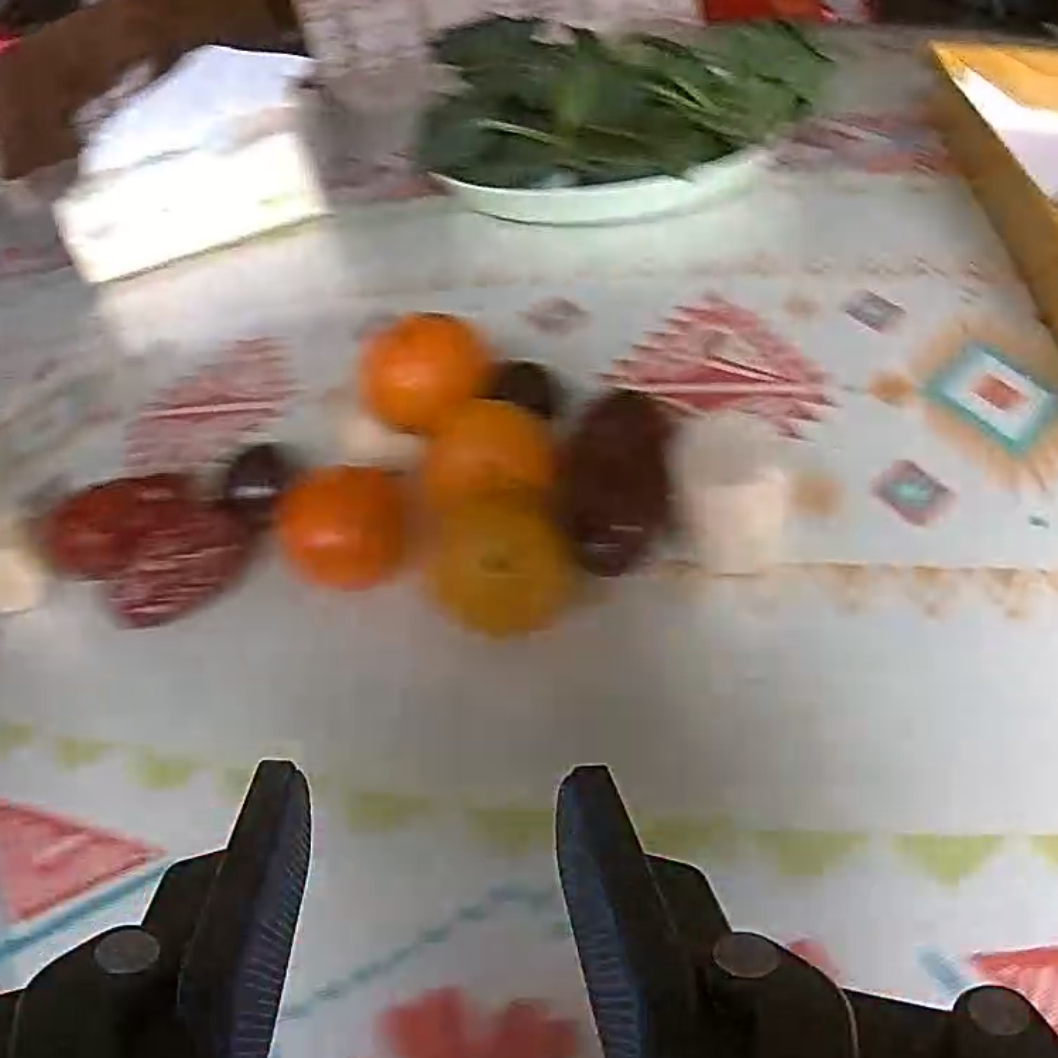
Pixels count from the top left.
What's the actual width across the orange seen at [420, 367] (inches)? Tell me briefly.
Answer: The width across the orange seen at [420, 367] works out to 1.4 in.
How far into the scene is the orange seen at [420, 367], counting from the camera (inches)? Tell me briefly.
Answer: Measured from the camera, the orange seen at [420, 367] is 9.0 in away.
